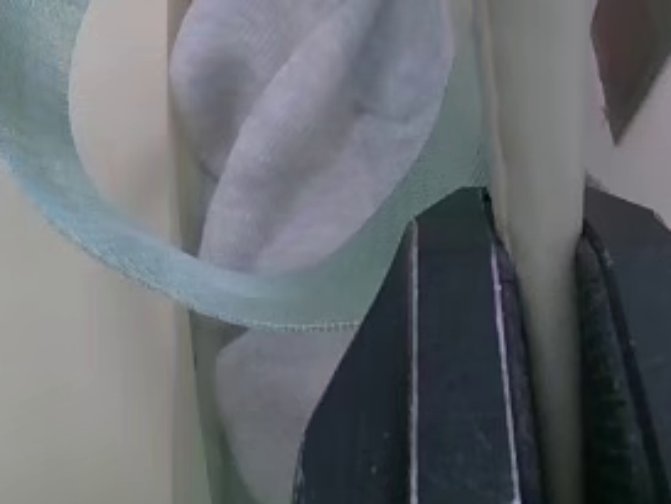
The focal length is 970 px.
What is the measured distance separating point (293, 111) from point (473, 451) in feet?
0.440

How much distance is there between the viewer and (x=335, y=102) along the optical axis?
0.184m

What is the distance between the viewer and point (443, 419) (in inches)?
2.46

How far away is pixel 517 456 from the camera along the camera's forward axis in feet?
0.199

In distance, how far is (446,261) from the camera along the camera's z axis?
73 mm

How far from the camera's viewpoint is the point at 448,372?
2.56 inches

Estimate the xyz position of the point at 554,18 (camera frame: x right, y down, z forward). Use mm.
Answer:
(19, -20, 81)

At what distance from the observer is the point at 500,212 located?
77 mm

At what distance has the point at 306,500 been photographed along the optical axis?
6.2cm

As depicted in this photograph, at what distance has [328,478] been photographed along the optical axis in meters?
0.062

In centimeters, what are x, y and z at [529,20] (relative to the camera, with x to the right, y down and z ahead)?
(1.7, -2.0, 8.1)

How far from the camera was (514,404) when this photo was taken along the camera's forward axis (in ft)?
0.208

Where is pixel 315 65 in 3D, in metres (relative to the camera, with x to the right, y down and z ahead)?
(-0.004, -0.035, 0.183)
